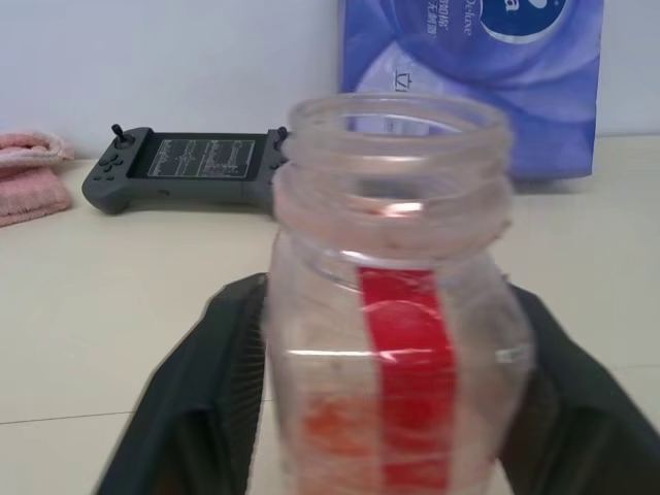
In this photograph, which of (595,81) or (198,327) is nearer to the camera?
(198,327)

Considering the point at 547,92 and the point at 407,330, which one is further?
the point at 547,92

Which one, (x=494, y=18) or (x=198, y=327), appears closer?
(x=198, y=327)

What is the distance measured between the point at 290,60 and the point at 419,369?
0.444 metres

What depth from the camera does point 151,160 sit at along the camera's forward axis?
0.373 m

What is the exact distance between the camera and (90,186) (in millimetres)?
352

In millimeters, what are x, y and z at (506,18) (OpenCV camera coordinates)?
(155, -204, 353)

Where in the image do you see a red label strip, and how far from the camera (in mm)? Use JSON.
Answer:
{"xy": [413, 360], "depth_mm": 61}

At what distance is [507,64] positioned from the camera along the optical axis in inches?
14.06

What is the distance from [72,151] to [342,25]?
0.324 metres

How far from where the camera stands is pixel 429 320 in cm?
6.5

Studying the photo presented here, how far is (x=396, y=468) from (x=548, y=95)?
38.6 centimetres

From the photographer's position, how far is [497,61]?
35.7 cm

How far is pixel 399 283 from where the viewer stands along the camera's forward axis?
6.9cm

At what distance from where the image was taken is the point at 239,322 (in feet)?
0.237

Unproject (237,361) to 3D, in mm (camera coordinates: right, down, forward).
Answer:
(-15, 18, 66)

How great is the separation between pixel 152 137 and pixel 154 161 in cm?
3.5

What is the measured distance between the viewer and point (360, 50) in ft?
1.151
